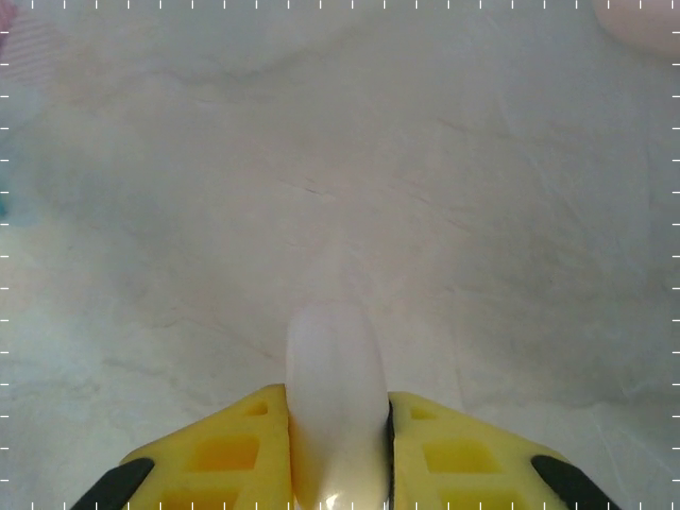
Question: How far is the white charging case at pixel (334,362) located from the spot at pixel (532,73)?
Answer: approx 134 mm

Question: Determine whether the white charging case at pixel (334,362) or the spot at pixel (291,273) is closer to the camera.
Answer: the white charging case at pixel (334,362)

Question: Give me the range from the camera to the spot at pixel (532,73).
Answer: 152 mm from the camera.

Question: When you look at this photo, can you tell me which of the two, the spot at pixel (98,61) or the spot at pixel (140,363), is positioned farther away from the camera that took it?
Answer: That would be the spot at pixel (98,61).

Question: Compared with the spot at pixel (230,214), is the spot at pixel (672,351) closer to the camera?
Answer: Yep

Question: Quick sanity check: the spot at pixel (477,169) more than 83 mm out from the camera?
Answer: Yep

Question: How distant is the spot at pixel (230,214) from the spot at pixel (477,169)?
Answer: Looks like 131 mm.

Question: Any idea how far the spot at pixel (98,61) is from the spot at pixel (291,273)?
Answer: Straight line: 284 mm.

